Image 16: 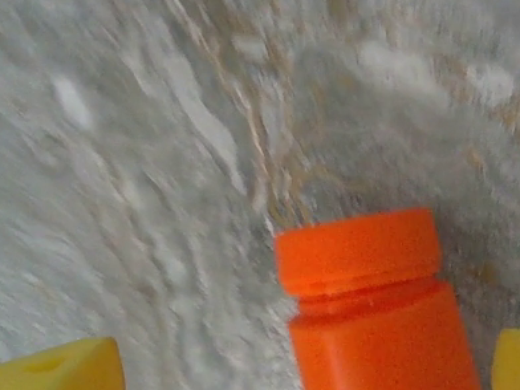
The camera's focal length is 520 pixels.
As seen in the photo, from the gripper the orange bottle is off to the right.
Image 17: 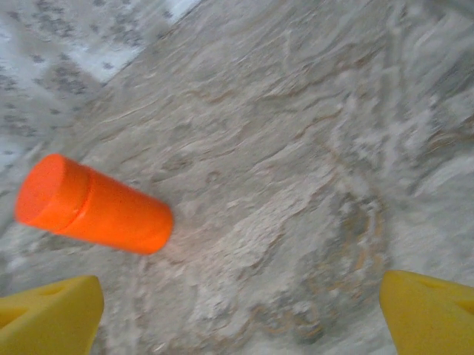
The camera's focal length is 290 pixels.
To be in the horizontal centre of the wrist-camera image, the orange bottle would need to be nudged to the right.
